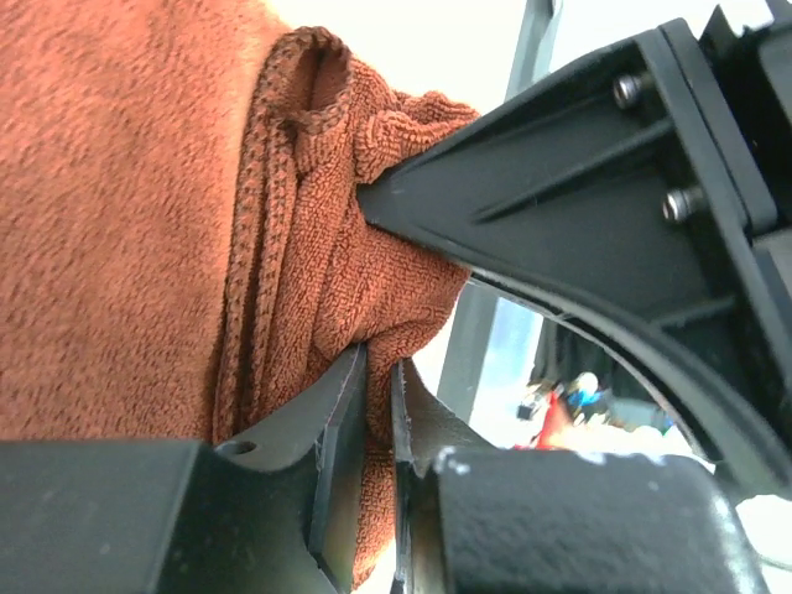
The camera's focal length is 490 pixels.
(1) Where does the cloth at pixel (193, 262) sit laterally compared with the fingertips in centimeters? Roughly is fine.
Solution: It's 4 centimeters to the left.
(2) i need the depth for the cloth at pixel (193, 262)
Measure in centimeters. Roughly is fine.
Solution: The cloth at pixel (193, 262) sits about 10 centimeters away.
